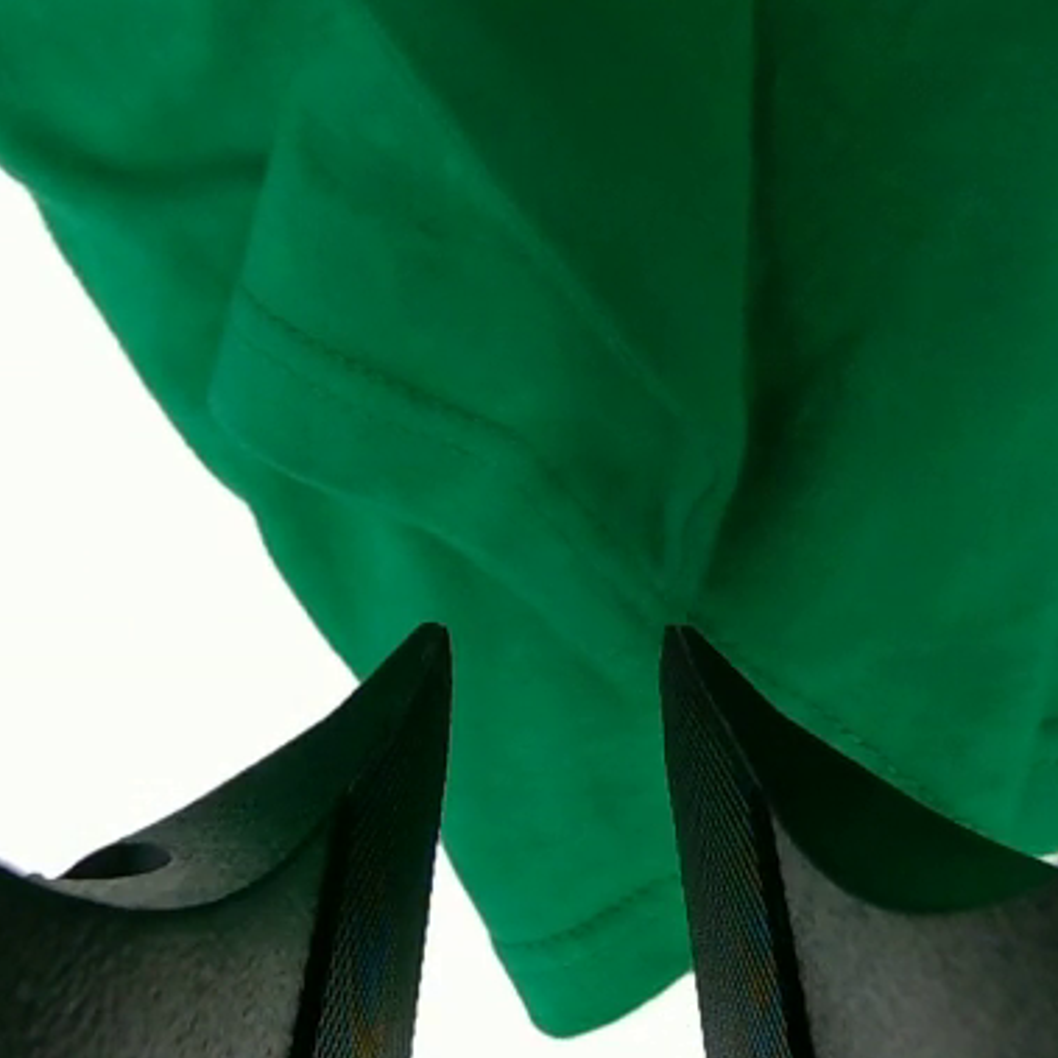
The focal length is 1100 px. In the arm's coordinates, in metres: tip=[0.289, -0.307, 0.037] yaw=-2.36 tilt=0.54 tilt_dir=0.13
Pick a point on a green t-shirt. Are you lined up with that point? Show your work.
Green t-shirt: at (626, 238)
Where the gripper would land: (594, 596)
Error right in the image ≈ 0.004 m
Error up in the image ≈ 0.054 m
Image right, in the arm's axes = (cos(yaw), sin(yaw)) = (cos(-2.36), sin(-2.36)) = (-0.710, -0.704)
Image up, in the arm's axes = (-sin(yaw), cos(yaw)) = (0.704, -0.710)
Move = error right * image right + error up * image up = 0.004 * (-0.710, -0.704) + 0.054 * (0.704, -0.710) = (0.035, -0.041) m
New position = tip + move = (0.289, -0.307) + (0.035, -0.041) = (0.324, -0.348) m
Length of the move = sqrt(0.035^2 + (-0.041)^2) = 0.054 m
Lined up (within 0.02 m)? 0.054 >= 0.02, so no
